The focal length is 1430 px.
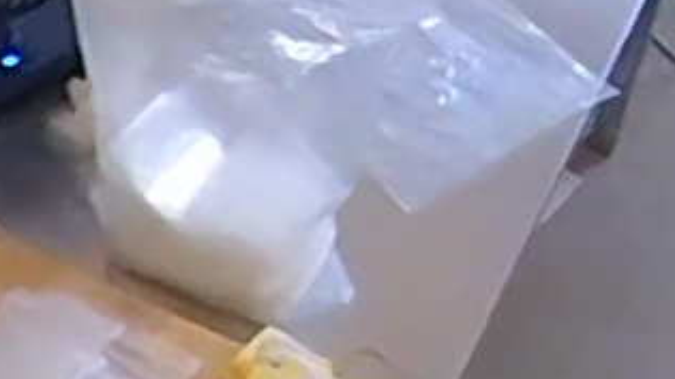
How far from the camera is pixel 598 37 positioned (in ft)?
5.039

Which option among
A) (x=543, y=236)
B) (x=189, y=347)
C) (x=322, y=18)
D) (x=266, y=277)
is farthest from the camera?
(x=543, y=236)

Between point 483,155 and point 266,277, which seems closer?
point 266,277

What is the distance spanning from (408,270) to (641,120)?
0.895m

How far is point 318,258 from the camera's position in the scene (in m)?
0.867

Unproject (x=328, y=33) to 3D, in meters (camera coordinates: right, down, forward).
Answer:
(-0.004, -0.077, 0.702)

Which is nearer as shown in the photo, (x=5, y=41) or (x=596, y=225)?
(x=5, y=41)

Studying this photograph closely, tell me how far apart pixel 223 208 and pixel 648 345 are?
0.806 m

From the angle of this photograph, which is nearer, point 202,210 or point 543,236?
point 202,210

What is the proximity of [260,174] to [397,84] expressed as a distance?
21.0 centimetres

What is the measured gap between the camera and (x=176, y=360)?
764 millimetres

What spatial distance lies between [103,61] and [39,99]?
215 mm

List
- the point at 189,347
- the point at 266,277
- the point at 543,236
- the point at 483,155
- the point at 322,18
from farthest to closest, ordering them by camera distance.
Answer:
the point at 543,236, the point at 483,155, the point at 266,277, the point at 189,347, the point at 322,18

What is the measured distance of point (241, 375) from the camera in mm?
767

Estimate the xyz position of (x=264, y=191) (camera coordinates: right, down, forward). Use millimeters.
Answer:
(-42, 1, 821)

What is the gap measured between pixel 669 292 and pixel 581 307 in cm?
10.8

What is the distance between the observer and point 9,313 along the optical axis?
2.495 feet

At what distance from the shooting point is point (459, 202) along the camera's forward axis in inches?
37.00

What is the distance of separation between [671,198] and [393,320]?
848 mm

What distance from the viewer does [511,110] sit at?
0.985 meters

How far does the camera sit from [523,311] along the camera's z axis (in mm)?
1501

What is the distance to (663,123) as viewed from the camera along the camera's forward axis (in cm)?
172.5

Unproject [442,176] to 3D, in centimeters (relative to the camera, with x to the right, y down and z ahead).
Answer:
(7.0, -0.9, 94.7)
